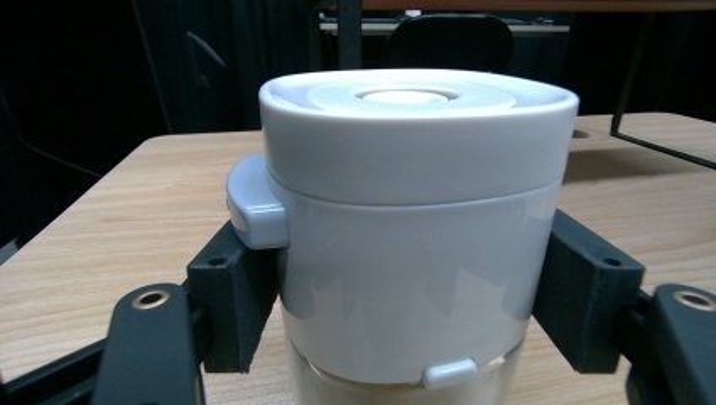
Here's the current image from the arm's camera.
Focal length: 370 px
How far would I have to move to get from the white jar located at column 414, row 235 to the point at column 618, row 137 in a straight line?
approximately 69 centimeters
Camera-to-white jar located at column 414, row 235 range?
approximately 6 centimeters
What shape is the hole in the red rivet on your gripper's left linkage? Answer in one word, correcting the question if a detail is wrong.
Brass-coloured
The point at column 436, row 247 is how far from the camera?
approximately 6 centimeters
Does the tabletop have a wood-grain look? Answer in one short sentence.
Yes, the tabletop has a light wood-grain look.
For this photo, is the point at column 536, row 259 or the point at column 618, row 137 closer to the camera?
the point at column 536, row 259
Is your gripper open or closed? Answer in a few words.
Partly open, around a container
